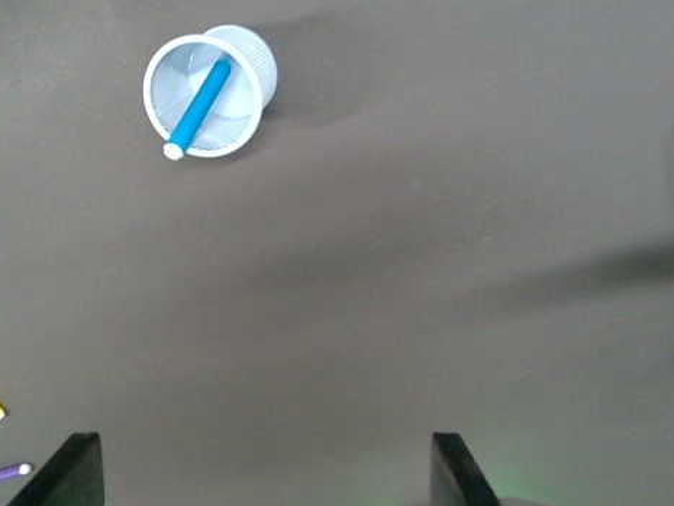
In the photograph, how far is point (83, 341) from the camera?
2.138 feet

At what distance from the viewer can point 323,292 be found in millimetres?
588

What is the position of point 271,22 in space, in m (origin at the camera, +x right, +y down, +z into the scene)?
(-0.056, -0.197, 0.476)

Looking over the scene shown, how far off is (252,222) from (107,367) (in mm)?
280

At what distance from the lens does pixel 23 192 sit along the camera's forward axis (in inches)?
22.49

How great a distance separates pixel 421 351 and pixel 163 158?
33.4 centimetres

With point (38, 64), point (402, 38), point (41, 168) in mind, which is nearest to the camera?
point (402, 38)

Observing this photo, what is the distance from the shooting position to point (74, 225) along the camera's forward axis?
0.583 metres

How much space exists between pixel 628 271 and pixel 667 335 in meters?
0.084

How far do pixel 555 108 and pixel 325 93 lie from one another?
196 millimetres

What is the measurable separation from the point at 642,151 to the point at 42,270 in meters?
0.615

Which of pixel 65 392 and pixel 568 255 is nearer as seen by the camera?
pixel 568 255

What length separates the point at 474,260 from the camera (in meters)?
0.556

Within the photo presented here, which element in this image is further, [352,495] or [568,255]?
[352,495]

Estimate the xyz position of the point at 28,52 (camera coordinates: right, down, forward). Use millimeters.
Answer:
(-292, -189, 506)

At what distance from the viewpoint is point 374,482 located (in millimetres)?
700

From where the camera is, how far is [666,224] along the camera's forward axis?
1.713 ft

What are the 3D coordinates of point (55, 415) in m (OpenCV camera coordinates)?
(-0.373, 0.216, 0.713)

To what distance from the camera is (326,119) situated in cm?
50.9

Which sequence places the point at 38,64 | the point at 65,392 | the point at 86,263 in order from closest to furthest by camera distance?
1. the point at 38,64
2. the point at 86,263
3. the point at 65,392

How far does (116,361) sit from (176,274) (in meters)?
0.155

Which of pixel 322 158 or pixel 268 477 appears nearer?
pixel 322 158

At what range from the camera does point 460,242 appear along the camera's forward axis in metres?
0.549
